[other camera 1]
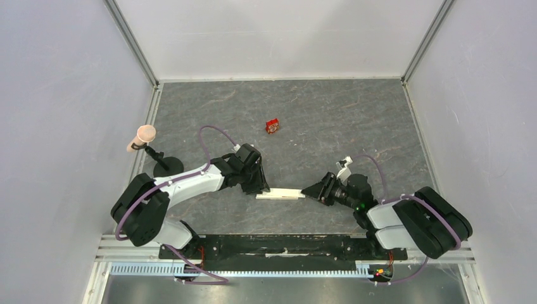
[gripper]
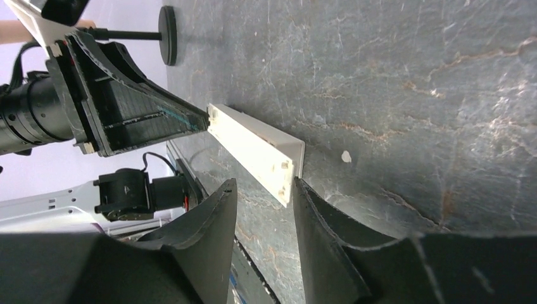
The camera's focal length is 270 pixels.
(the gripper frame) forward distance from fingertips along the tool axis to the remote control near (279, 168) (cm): 1
